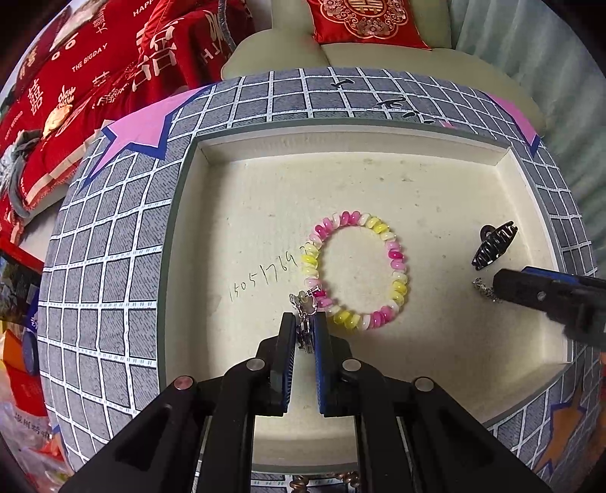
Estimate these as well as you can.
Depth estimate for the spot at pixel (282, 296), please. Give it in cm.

13.6cm

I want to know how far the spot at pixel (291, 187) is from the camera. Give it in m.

0.162m

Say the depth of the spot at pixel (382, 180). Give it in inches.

6.4in

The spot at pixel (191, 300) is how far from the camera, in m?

0.132m

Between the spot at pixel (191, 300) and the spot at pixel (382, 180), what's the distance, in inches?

6.2in

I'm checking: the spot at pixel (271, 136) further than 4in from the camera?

yes

